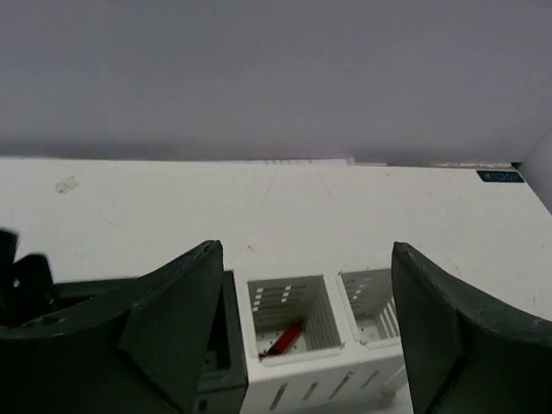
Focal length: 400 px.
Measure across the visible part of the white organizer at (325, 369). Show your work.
Physical size: about 14.9 cm
Edge pixels: (313, 263), (321, 405)
Size in the image = sqrt((321 - 313)^2 + (405 - 263)^2) = 142 px
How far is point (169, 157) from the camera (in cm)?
64.2
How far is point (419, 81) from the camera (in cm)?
65.0
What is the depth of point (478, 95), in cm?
70.4
